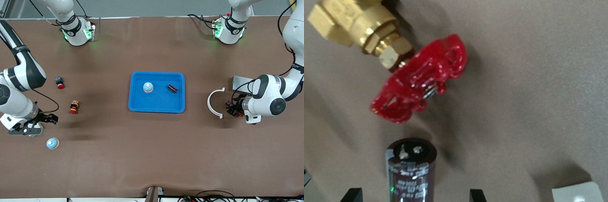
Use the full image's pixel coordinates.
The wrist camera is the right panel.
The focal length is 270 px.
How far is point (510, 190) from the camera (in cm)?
17.4
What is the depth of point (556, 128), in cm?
14.8
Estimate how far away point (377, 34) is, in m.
0.12
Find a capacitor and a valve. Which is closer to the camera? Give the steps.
Capacitor: pixel (410, 180), depth ≈ 15.0 cm
Valve: pixel (394, 58), depth ≈ 11.9 cm
Compare the depths: 11.9 < 15.0
Closer to the camera: valve
